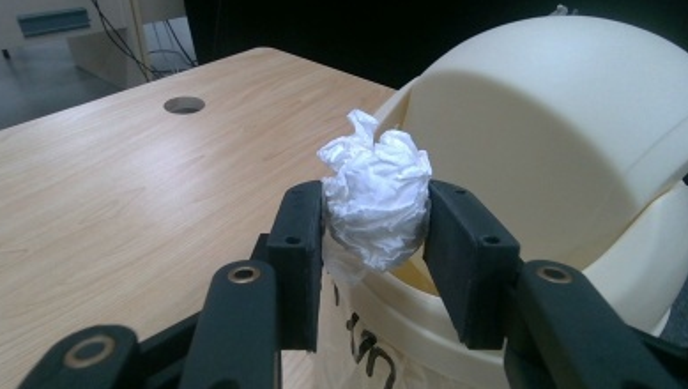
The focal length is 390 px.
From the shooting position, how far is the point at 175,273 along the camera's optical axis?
28.2cm

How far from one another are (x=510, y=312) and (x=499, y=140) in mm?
72

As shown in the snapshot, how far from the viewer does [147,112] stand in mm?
461

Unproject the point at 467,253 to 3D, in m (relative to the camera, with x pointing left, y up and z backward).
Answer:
(-0.025, -0.012, -0.077)

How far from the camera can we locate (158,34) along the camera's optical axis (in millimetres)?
1740

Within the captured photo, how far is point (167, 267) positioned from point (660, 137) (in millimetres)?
292

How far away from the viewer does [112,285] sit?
0.267m

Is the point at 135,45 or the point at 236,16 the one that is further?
the point at 135,45

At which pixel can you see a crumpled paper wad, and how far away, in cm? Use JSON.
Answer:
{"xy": [377, 191], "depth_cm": 9.6}

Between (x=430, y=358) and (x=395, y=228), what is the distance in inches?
1.98

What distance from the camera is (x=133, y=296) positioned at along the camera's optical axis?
26.3cm

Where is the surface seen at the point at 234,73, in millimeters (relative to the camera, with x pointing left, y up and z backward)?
(168, 185, -580)

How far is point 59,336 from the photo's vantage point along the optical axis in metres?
0.234

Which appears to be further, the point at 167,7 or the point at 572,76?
the point at 167,7

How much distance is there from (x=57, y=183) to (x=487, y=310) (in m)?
0.396

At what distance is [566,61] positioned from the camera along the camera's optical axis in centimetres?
11.9

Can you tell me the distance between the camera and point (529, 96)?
118 mm
